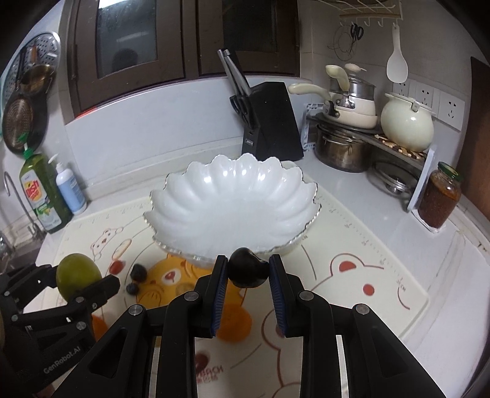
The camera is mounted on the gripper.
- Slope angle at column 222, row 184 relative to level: 42°
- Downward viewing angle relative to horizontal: 36°
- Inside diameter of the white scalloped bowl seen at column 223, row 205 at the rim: 270 mm
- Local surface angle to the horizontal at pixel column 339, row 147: 83°
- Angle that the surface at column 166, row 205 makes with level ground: 58°
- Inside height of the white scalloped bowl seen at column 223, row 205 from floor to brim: 62 mm
